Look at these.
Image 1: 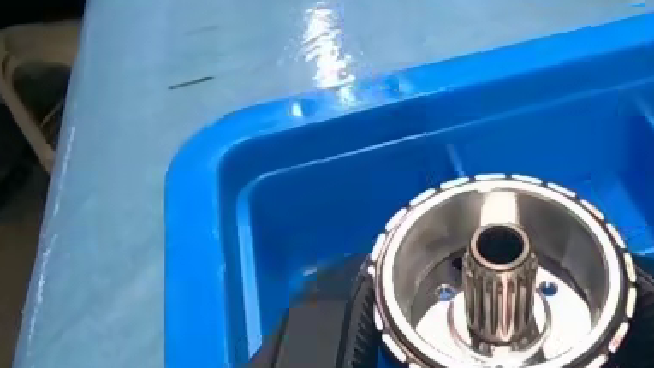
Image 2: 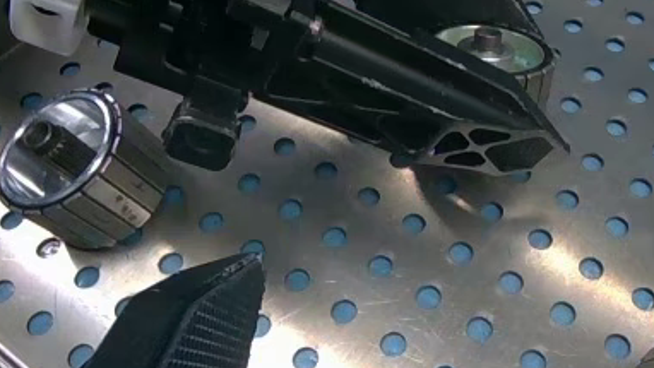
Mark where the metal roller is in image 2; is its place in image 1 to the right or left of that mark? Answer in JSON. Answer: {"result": "right"}
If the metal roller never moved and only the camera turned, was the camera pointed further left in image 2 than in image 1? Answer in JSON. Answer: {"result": "no"}
